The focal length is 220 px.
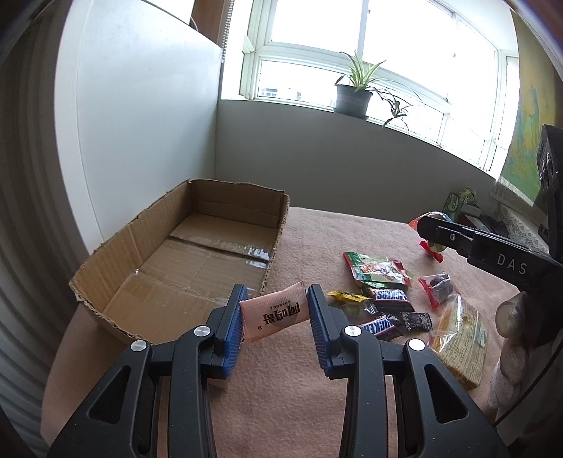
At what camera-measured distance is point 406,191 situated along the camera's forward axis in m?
0.830

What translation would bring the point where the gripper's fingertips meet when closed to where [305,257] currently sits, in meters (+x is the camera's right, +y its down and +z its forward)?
(0.039, -0.003, 0.163)

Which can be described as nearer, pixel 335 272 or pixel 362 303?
pixel 362 303

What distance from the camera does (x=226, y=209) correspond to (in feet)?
1.107

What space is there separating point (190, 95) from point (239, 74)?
92.8 cm

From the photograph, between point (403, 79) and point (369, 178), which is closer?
point (369, 178)

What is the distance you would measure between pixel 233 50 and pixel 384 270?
88.6 cm

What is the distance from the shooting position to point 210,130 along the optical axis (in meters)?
0.656

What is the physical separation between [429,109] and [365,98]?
47.33 inches

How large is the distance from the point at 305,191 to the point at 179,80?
61.1 centimetres

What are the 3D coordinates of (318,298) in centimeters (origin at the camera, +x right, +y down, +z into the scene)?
(2.0, 3.1, 10.0)

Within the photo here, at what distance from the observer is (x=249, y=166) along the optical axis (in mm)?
788

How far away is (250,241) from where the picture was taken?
30.2 centimetres

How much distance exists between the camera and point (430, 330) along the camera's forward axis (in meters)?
0.198

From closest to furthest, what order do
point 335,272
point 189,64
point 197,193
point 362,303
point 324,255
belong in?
1. point 362,303
2. point 335,272
3. point 324,255
4. point 197,193
5. point 189,64

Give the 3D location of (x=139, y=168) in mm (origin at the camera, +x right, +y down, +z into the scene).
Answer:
(-235, -112, 301)

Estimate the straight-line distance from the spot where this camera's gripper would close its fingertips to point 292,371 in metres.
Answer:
0.091

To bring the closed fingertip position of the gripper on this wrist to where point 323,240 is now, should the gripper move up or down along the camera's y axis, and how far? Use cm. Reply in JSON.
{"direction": "up", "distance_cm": 2.4}

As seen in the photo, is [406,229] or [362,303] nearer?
[362,303]

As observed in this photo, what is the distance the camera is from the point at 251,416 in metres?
0.123

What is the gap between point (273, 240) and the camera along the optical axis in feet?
1.026

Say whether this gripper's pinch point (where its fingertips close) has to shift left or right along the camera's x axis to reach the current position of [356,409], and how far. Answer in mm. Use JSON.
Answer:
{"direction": "right", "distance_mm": 21}

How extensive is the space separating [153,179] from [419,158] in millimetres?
957

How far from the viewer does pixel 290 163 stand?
0.783 metres

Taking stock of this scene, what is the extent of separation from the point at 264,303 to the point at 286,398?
4.16 inches

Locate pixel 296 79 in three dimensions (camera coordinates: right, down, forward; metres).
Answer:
(0.127, -1.061, 1.214)

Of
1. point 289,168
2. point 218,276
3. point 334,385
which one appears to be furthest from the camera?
point 289,168
